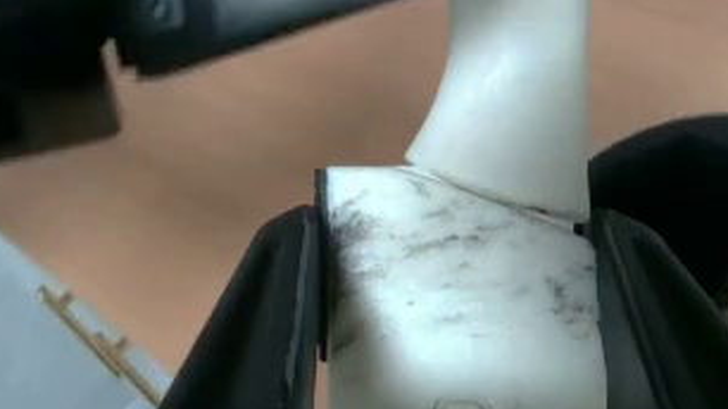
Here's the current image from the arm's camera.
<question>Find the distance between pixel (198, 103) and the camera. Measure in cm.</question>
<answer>Approximately 70.7cm</answer>
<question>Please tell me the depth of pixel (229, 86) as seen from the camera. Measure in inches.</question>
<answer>Approximately 28.1in</answer>
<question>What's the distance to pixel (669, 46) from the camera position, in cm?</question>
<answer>Approximately 63.8cm</answer>
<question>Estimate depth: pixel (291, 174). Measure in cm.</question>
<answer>Approximately 61.8cm</answer>
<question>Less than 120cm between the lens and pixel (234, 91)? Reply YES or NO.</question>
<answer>YES</answer>
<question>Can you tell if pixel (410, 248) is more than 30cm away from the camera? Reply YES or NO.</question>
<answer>NO</answer>
